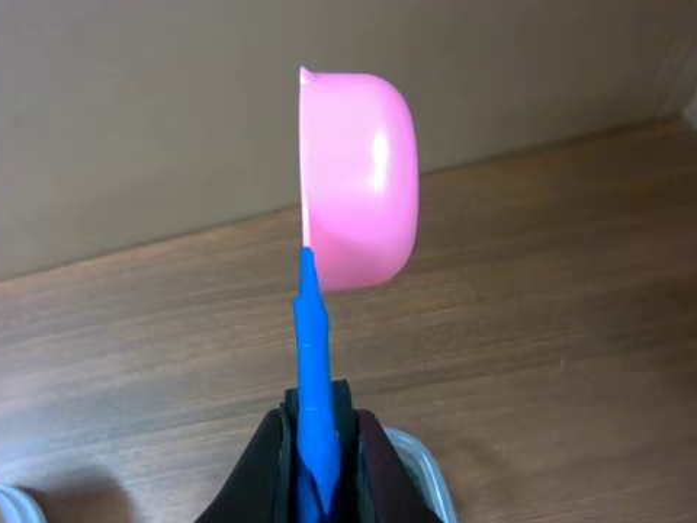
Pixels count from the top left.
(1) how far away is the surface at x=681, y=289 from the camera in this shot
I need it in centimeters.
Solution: About 46.3 cm from the camera.
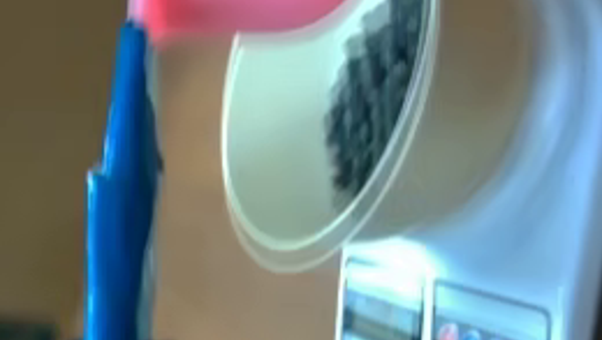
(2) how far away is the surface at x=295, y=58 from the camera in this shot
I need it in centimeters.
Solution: About 41.4 cm from the camera.
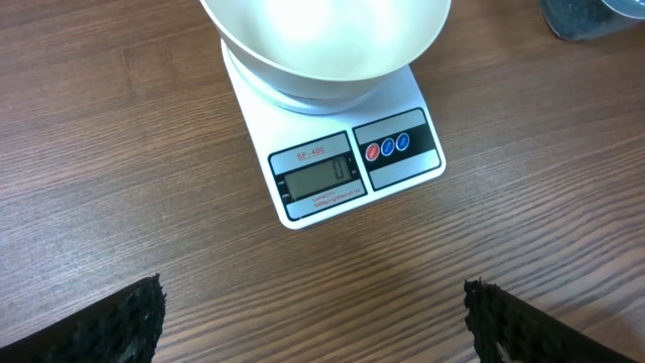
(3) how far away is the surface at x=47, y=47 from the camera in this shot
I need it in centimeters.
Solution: About 26.5 cm from the camera.
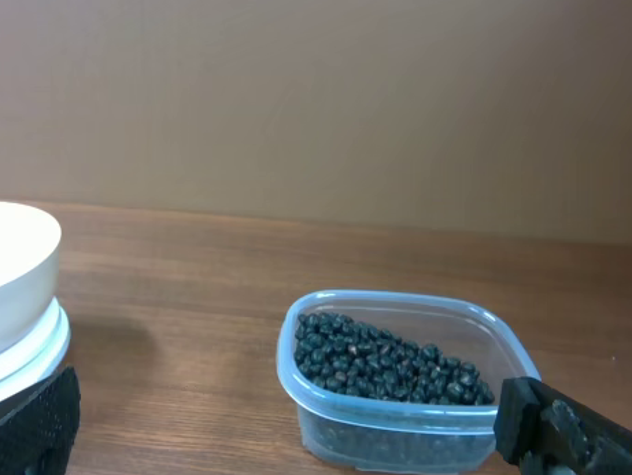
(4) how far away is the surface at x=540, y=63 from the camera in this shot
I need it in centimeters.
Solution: About 54.7 cm from the camera.
